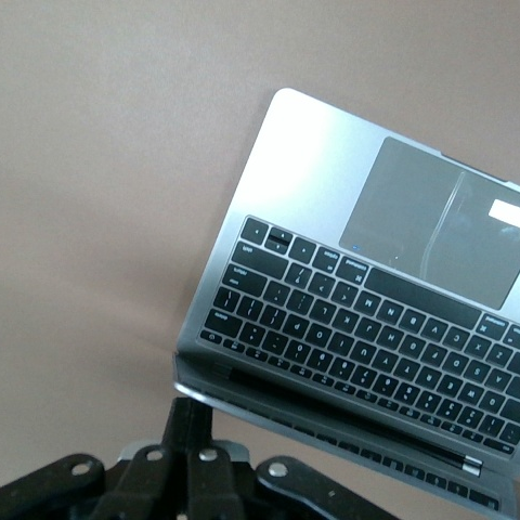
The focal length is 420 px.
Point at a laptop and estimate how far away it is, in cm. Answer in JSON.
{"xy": [372, 320], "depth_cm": 31.8}
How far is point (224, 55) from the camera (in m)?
0.292
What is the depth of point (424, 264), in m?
0.309
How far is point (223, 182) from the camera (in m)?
0.307
